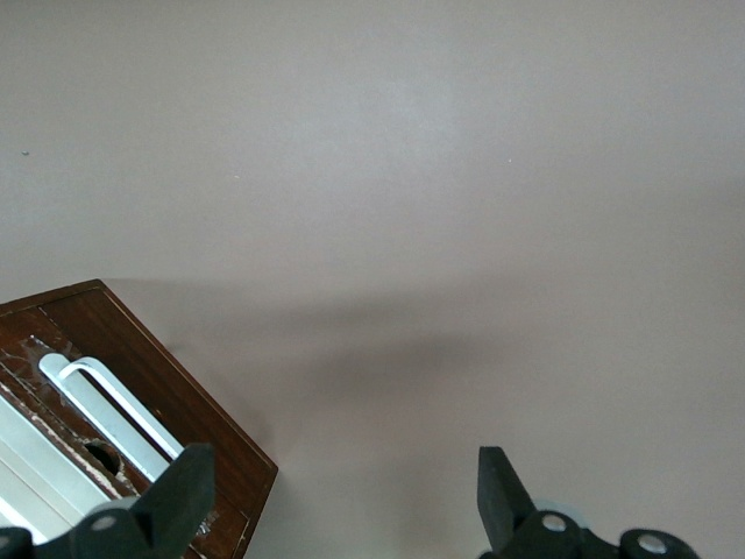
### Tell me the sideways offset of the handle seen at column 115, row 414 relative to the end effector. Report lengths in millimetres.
244 millimetres to the left

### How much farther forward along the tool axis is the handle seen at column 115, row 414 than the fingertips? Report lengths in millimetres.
266 millimetres

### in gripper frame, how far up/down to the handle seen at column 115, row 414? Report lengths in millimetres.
119 millimetres down

